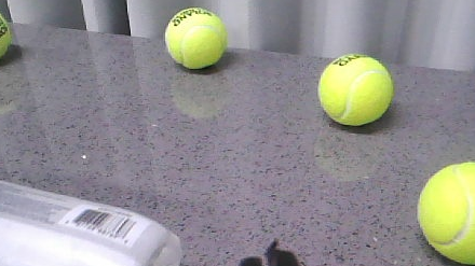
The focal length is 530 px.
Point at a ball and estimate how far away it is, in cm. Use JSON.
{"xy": [474, 215], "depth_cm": 32.1}
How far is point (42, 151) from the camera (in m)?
0.463
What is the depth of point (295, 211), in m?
0.394
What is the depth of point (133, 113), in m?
0.519
